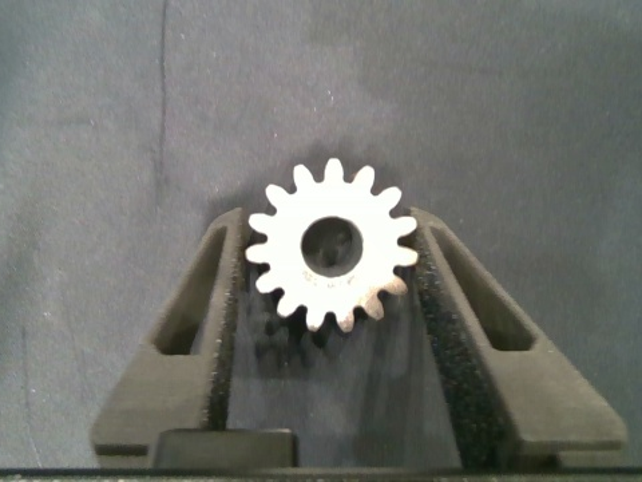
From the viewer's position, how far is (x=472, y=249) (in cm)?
13.2

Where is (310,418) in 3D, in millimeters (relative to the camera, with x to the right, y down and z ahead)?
(-3, 55, 134)

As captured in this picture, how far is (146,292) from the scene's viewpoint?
0.129m

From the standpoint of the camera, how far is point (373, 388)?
134 mm

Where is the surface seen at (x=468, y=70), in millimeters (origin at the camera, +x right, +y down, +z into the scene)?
(42, -49, 128)

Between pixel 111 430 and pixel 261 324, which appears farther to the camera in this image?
pixel 261 324

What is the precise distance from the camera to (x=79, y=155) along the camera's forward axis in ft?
0.411

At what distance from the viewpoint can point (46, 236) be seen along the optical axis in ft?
0.416

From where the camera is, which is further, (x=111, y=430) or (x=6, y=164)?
(x=6, y=164)

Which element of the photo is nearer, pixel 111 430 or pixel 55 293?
pixel 111 430

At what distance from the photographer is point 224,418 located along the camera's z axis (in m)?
0.077

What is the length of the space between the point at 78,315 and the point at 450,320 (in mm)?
109

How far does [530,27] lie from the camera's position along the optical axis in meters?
0.128

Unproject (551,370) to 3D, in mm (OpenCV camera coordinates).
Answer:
(38, 21, 74)

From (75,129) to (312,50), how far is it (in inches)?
2.93

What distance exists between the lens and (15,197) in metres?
0.126

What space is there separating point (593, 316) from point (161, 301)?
0.129m

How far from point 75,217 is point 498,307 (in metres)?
0.118

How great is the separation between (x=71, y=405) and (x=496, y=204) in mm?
145

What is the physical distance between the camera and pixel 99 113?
12.5 centimetres
